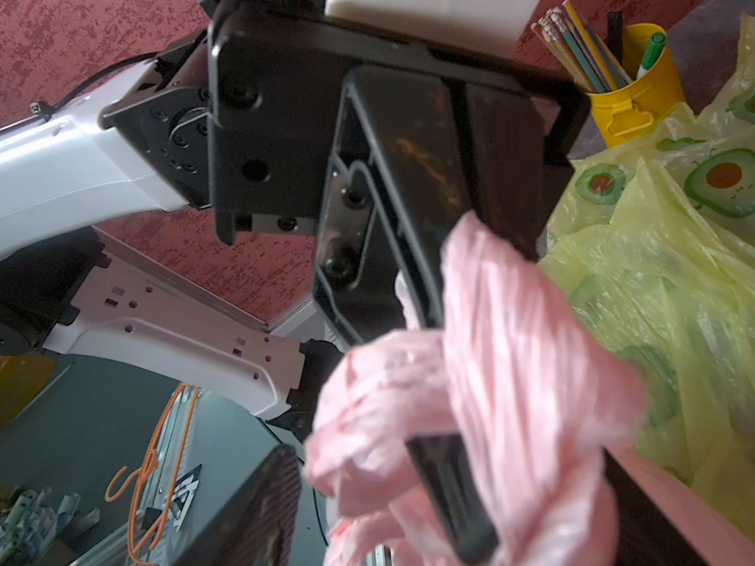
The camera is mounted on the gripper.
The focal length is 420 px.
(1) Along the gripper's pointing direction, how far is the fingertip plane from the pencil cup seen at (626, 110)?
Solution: Around 368 millimetres to go.
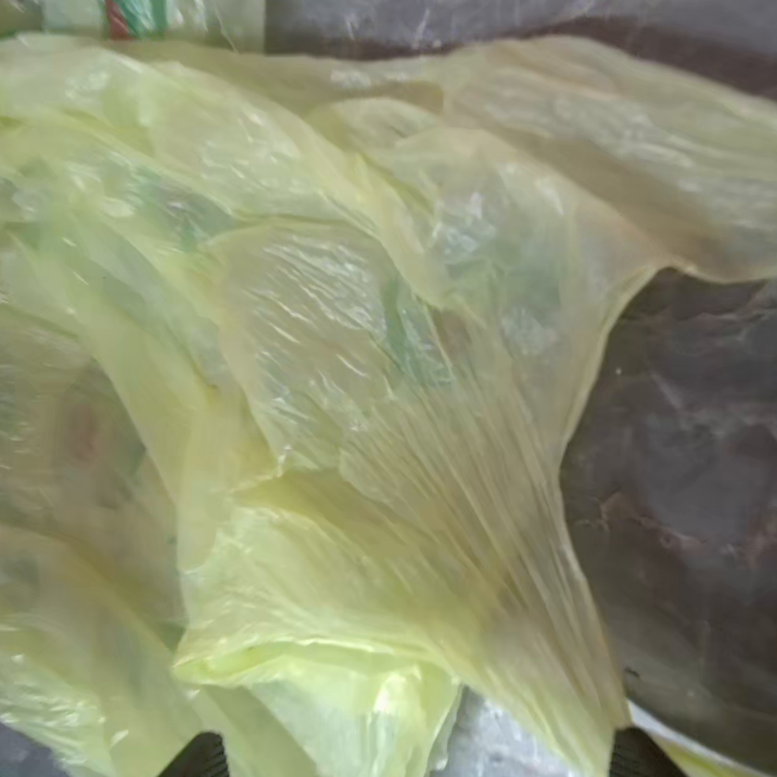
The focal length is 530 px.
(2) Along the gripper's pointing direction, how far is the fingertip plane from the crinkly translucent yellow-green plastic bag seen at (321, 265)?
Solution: Around 81 millimetres to go.
